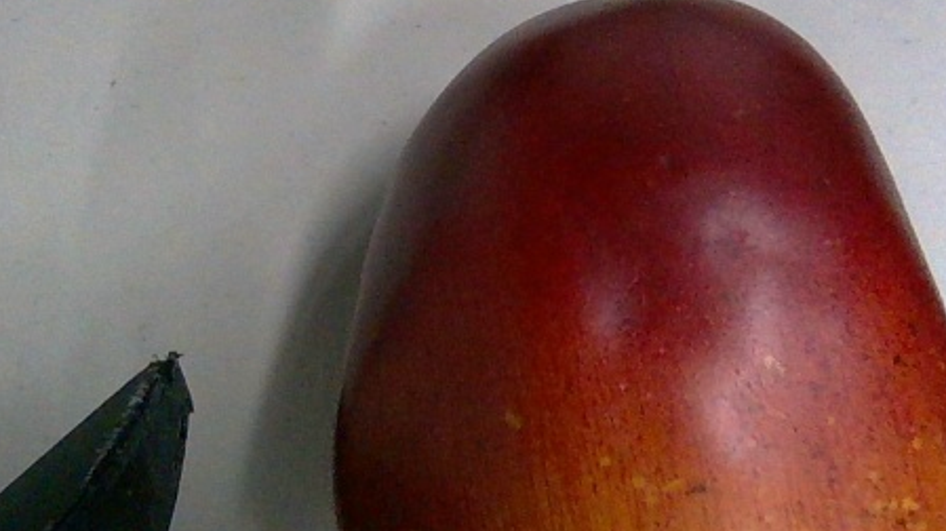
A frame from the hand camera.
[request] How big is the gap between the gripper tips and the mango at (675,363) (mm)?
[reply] About 37 mm.
